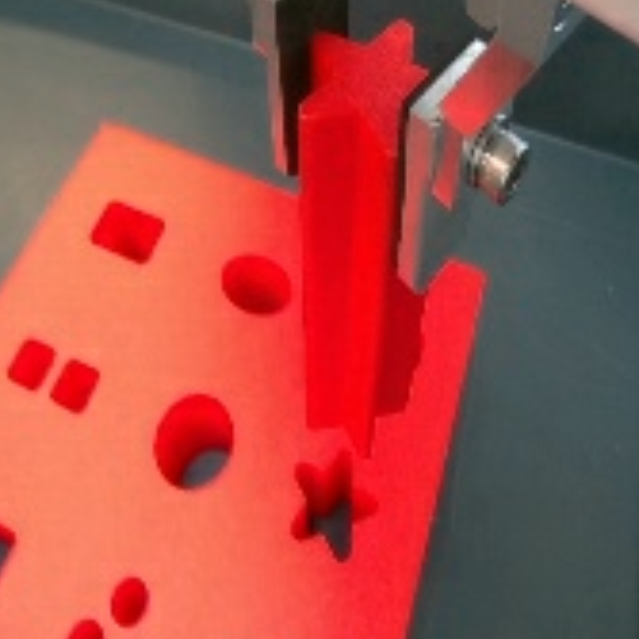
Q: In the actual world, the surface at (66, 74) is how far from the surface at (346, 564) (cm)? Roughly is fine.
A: About 35 centimetres
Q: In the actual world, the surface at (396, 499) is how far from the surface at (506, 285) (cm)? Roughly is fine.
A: About 15 centimetres
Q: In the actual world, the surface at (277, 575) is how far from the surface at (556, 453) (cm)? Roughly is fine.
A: About 16 centimetres
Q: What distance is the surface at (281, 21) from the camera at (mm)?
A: About 130 millimetres
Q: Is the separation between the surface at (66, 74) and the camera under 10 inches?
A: No
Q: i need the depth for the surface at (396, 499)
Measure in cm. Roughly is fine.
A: About 26 centimetres
